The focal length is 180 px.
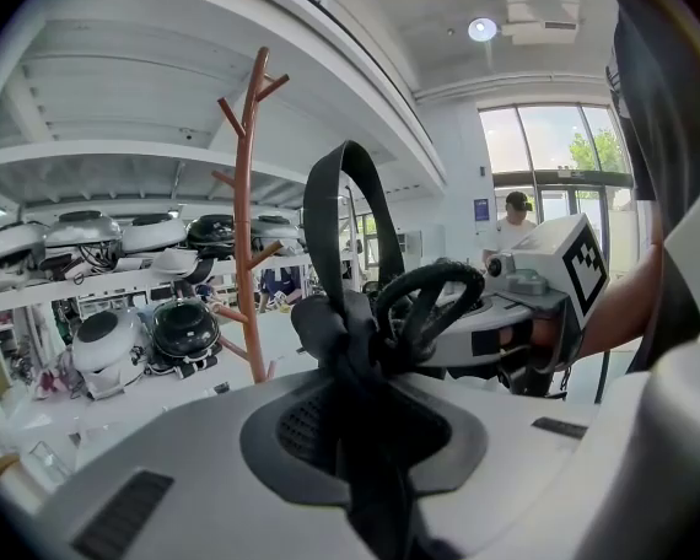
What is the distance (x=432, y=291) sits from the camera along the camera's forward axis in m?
0.082

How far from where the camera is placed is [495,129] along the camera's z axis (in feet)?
8.583

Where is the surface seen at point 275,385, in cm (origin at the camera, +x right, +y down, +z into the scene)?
(-3.7, 5.1, 8.1)

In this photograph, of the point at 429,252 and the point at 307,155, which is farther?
the point at 429,252

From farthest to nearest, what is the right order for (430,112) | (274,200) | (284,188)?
(430,112), (274,200), (284,188)

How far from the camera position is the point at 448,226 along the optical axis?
142.04 inches

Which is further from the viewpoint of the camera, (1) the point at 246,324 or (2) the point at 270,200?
(2) the point at 270,200

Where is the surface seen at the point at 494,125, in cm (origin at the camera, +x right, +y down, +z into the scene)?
(304.0, -331.3, 259.8)

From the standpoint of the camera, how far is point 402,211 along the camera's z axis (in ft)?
13.176

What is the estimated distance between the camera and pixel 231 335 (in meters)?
1.003

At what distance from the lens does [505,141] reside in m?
2.598

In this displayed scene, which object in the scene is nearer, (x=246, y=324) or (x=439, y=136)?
(x=246, y=324)

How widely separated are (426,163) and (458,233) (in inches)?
69.92

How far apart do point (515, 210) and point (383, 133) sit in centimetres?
146.4

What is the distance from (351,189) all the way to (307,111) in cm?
116.1

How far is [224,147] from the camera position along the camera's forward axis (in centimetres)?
172.0

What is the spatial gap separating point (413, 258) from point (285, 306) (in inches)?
120.57

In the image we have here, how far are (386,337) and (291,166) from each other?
332.3 centimetres

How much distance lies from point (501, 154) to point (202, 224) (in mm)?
4942

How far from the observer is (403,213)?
13.169ft

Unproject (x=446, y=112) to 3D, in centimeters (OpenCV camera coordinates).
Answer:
(208.5, -372.6, 293.8)

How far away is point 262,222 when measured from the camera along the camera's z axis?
982 millimetres

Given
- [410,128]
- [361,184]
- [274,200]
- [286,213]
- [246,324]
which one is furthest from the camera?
[410,128]
